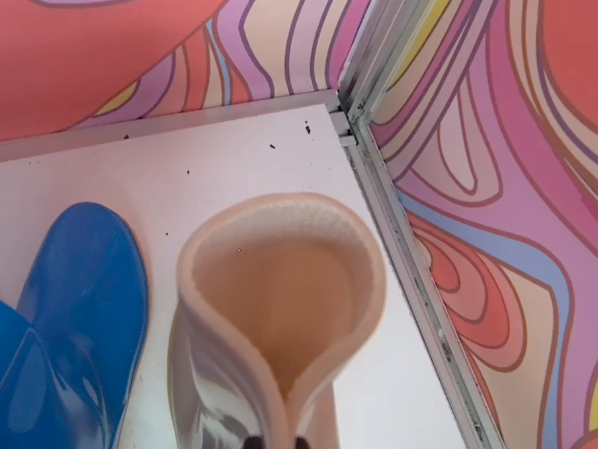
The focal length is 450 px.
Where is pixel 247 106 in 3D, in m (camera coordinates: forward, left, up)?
(0.464, 0.057, 0.117)

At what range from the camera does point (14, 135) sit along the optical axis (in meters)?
0.40

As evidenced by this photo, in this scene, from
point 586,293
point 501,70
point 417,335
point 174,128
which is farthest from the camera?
point 174,128

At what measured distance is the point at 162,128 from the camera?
16.86 inches

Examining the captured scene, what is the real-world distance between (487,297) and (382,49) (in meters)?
0.23

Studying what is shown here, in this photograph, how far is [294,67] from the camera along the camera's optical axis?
45.4 centimetres

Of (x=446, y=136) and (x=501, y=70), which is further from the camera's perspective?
(x=446, y=136)

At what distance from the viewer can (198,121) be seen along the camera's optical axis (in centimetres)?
43.9

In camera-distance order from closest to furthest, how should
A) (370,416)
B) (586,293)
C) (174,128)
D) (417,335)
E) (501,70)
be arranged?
(586,293)
(501,70)
(370,416)
(417,335)
(174,128)

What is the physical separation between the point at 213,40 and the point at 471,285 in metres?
0.31

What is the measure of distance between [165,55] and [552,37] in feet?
0.97

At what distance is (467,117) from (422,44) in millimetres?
85

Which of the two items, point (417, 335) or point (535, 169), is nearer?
point (535, 169)

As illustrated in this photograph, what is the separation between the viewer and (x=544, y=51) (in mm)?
294

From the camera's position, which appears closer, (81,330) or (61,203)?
(81,330)

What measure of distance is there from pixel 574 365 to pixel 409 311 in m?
0.12

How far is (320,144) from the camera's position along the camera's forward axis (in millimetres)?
446

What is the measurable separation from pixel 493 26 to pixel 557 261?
6.49 inches

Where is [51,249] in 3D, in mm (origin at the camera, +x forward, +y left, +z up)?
(340, 195, -18)

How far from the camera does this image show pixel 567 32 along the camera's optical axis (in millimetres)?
275

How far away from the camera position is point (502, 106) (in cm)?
33.7

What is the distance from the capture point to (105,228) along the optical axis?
353 mm

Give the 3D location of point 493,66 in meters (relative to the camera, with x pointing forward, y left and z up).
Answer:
(0.338, -0.145, 0.111)
